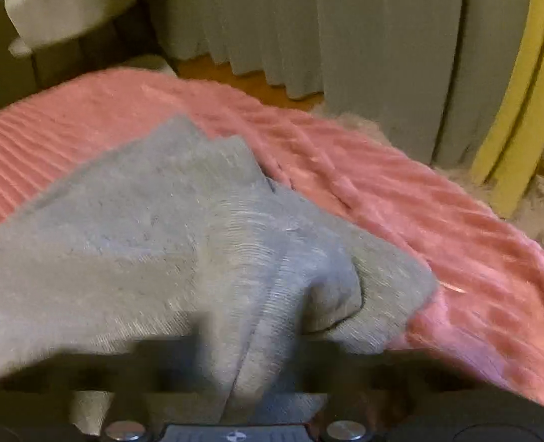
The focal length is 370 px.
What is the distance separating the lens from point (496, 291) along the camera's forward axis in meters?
0.19

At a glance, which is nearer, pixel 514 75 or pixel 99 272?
pixel 99 272

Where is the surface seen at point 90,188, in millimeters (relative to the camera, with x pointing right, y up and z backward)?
(-129, 24, -248)

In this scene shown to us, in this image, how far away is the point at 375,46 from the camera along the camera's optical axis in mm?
802

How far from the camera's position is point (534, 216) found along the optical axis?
29.47 inches

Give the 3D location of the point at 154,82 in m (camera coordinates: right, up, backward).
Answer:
(-0.128, 0.157, -0.388)

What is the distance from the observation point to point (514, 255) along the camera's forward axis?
0.20 meters

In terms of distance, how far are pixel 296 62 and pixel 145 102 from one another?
781 mm

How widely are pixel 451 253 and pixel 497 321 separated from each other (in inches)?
2.10

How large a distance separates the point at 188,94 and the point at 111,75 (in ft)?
0.45

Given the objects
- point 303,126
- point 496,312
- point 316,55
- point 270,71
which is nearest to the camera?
point 496,312

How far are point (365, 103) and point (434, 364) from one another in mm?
965

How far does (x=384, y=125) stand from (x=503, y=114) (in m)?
0.33

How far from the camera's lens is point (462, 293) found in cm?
19.5

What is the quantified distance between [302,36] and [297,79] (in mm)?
150

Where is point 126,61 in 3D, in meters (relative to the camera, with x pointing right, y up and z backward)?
(-0.597, 0.681, -1.406)

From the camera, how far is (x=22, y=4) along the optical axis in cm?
77.2

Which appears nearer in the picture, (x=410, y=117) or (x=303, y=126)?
(x=303, y=126)

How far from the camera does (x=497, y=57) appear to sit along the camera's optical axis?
23.39 inches

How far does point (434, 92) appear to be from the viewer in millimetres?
735

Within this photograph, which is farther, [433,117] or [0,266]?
[433,117]

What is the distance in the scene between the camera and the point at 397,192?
0.26 meters

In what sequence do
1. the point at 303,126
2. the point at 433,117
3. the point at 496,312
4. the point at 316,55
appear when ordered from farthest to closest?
the point at 316,55 > the point at 433,117 > the point at 303,126 > the point at 496,312
